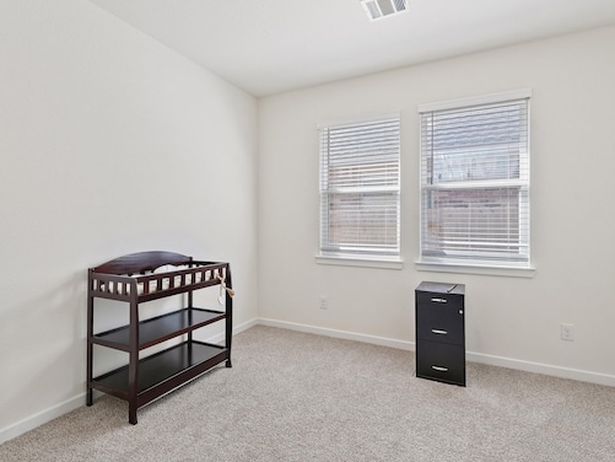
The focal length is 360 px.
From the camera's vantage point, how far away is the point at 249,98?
3.82 metres

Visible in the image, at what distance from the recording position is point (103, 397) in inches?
93.8

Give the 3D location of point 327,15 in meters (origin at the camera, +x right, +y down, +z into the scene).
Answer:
(0.13, -1.43, 2.36)

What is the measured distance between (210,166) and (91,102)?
3.65 ft

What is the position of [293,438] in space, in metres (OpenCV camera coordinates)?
(-0.07, 1.10, 1.92)

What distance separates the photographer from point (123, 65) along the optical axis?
2524 mm

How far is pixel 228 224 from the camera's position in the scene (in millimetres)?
3539

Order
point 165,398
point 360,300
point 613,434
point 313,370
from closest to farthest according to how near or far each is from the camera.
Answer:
1. point 613,434
2. point 165,398
3. point 313,370
4. point 360,300

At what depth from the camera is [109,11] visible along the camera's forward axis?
2.39 m

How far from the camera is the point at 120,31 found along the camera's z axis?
8.17ft

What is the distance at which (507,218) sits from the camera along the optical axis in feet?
9.02

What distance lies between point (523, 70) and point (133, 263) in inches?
126

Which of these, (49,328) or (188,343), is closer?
(49,328)

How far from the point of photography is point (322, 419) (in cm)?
210

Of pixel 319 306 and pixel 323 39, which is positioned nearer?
pixel 323 39

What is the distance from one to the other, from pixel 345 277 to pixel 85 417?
221cm

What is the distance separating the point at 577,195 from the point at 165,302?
3.20 m

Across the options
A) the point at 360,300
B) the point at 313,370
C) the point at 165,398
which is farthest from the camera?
the point at 360,300

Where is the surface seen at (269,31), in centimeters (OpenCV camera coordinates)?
(-27, -144, 258)

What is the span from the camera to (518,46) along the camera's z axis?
2668 millimetres

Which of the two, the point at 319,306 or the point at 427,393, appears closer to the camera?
the point at 427,393

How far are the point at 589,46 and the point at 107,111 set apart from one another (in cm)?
337

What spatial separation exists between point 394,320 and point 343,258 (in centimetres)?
74
